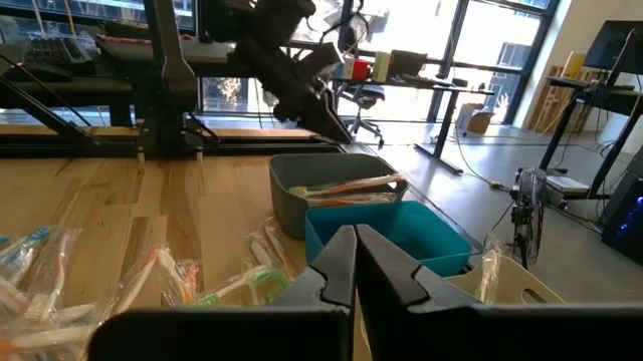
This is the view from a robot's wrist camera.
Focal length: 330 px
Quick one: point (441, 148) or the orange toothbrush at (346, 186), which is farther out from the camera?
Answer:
Point (441, 148)
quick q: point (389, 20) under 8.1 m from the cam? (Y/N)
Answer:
Y
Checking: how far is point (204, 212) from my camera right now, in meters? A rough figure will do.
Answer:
About 0.50 m
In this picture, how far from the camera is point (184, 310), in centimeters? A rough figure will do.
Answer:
About 4 cm
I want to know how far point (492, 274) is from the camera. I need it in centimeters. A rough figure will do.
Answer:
About 34 cm
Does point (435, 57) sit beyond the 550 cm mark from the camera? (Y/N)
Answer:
N
